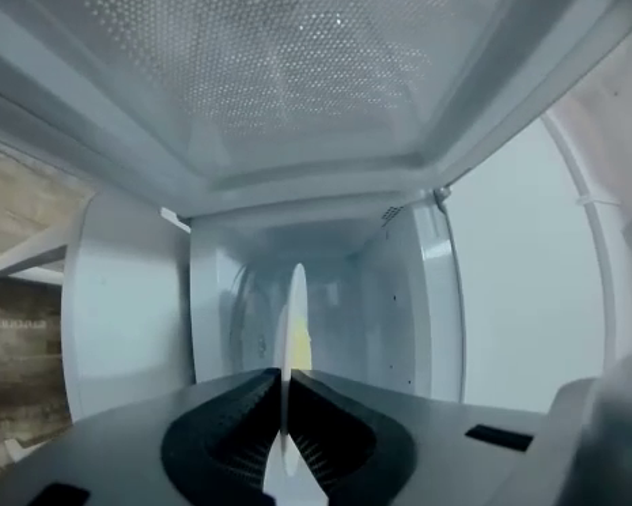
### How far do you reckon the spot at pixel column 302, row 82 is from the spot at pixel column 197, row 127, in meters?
approx. 0.064 meters

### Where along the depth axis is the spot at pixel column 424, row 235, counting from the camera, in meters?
approx. 0.179 meters

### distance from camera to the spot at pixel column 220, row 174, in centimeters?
approx. 14.0 centimeters

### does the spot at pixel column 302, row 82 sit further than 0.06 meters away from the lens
yes

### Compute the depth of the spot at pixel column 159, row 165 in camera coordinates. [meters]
approx. 0.115 meters

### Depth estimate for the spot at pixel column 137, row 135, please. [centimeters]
approx. 8.7 centimeters

